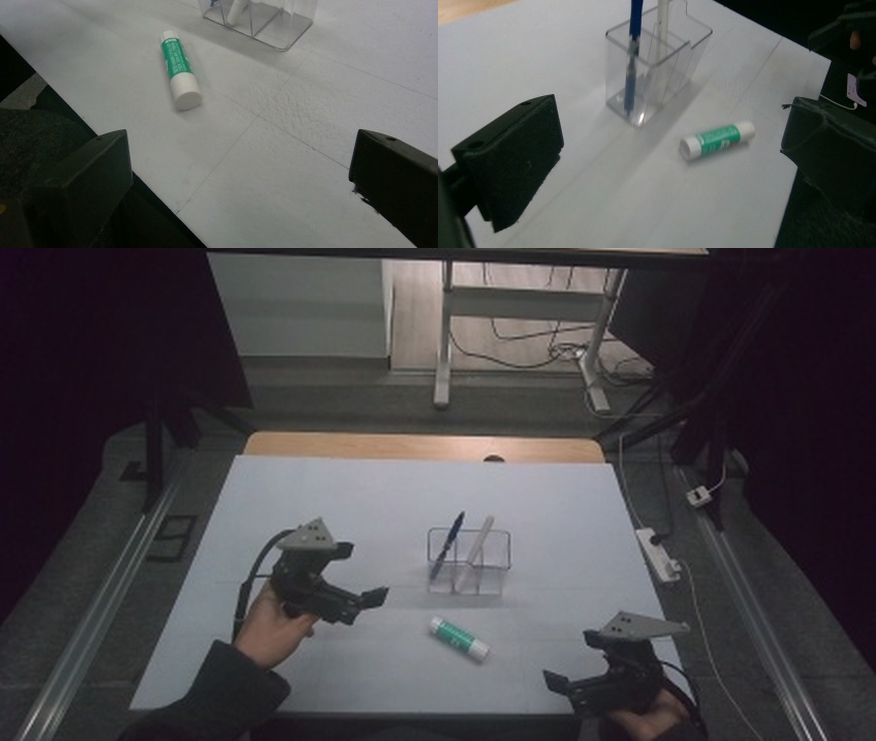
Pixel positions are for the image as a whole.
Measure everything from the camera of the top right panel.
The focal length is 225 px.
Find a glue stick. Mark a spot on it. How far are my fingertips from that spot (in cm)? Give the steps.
Where the fingertips would meet: at (666, 114), depth ~ 10.8 cm
Glue stick: at (717, 141), depth ~ 25.9 cm
Ahead = object depth - fingertip depth = 25.9 - 10.8 = 15.1 cm
Right of the fingertips ~ 6.5 cm
Down from the fingertips ~ 2.4 cm
Distance = sqrt(ahead**2 + right**2 + down**2) = sqrt(15.1**2 + 6.5**2 + 2.4**2) = 16.6 cm
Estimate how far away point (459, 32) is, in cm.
30.9
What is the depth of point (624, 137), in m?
0.265
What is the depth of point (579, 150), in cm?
24.6
